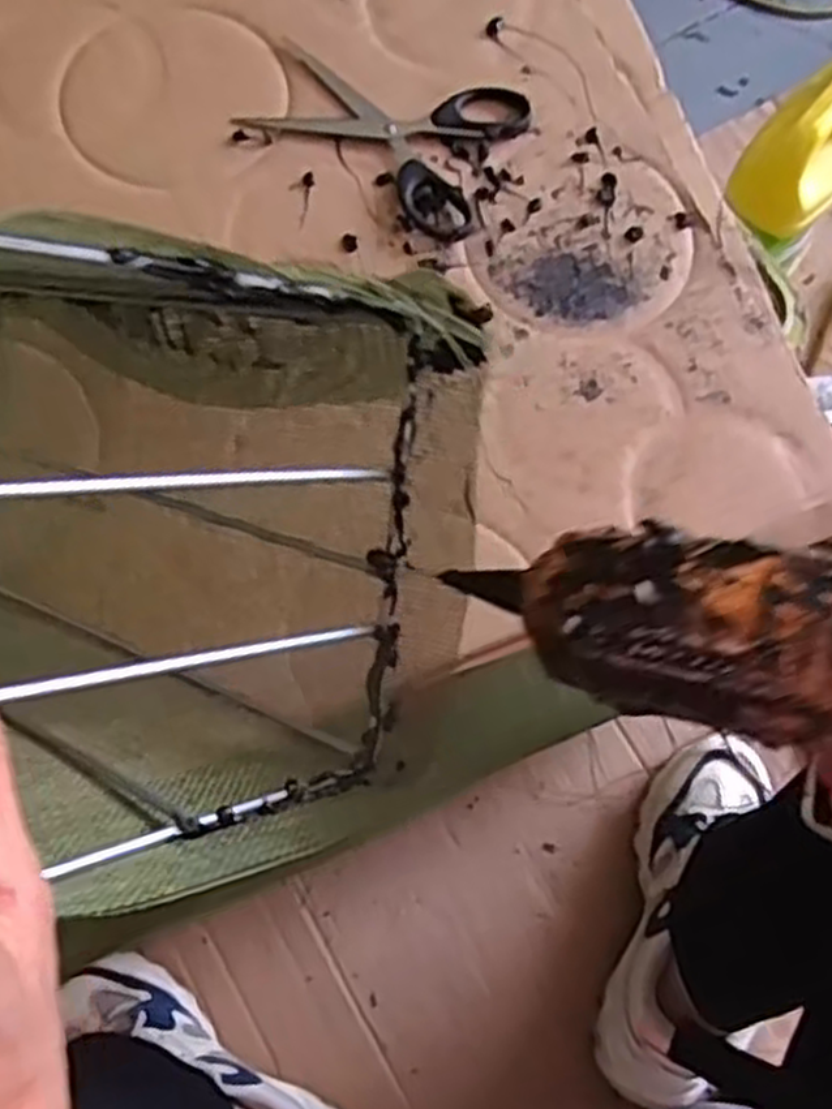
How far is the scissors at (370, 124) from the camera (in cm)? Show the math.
Opposite edges: (237, 117), (466, 237)
Physical size across the line of sight ≈ 13.6 cm
Apparent size = √((466 - 237)² + (237 - 117)²) = 259 px
Focal length ≈ 1030 px
Depth = focal length · physical size / apparent size = 1030 · 13.6 / 259 = 54.1 cm
